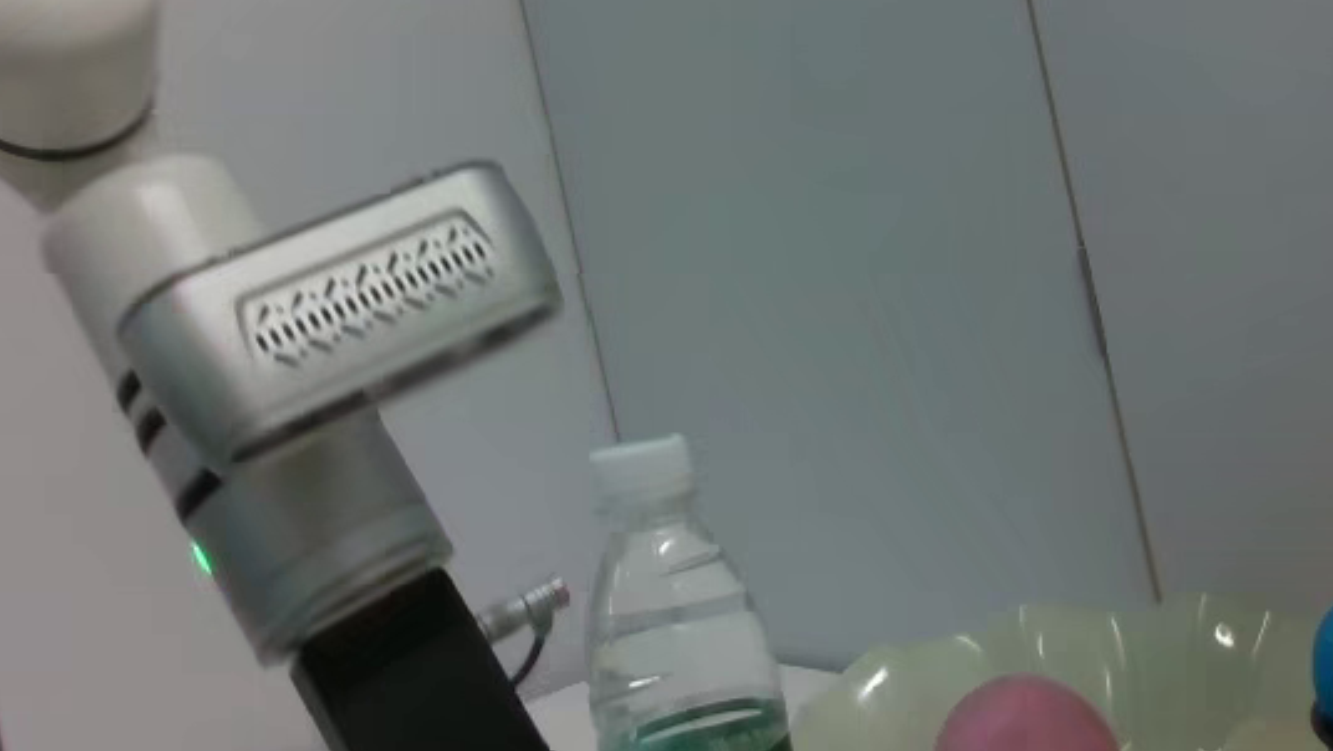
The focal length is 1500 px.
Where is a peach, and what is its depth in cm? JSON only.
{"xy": [1030, 747], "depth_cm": 52.5}
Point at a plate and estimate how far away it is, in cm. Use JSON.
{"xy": [1207, 680], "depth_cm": 61.1}
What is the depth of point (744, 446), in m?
0.88
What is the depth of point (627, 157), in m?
0.92
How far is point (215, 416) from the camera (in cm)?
37.3
